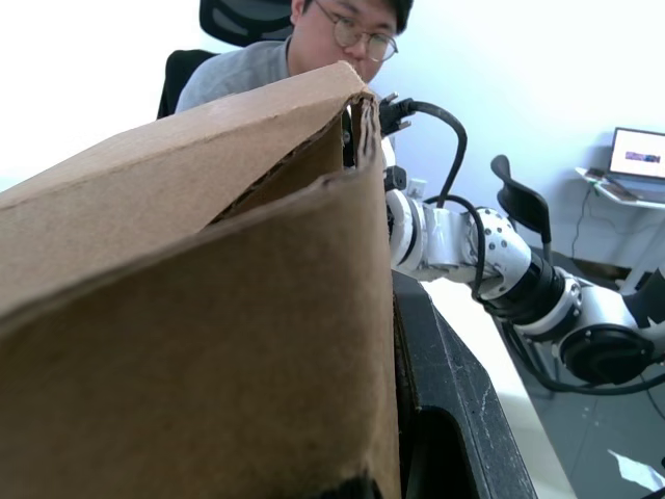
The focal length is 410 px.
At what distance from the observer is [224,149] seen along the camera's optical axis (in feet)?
0.212

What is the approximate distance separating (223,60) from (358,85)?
858mm

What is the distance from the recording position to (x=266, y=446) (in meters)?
0.053

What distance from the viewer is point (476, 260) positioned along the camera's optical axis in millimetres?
326

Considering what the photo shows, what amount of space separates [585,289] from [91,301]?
1.270 feet

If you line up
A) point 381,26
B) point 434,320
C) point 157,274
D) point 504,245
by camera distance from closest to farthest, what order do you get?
point 157,274 < point 434,320 < point 504,245 < point 381,26

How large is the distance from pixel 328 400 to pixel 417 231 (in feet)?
0.830

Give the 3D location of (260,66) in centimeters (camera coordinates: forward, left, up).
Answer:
(79.9, 14.6, 36.0)

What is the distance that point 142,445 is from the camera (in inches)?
2.04

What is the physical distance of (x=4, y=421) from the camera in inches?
1.93

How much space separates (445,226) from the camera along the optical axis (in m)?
0.313

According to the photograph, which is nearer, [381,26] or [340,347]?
[340,347]

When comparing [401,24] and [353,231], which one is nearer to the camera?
[353,231]

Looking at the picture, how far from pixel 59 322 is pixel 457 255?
0.302 metres

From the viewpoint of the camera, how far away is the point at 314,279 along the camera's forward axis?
51mm

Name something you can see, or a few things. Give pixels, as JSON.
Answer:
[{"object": "black office chair", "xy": [245, 16]}, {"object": "laptop", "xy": [640, 156]}]

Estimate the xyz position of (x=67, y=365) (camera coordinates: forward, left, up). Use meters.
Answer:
(0.050, 0.033, -0.014)

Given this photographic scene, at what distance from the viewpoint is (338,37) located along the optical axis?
69.3 cm
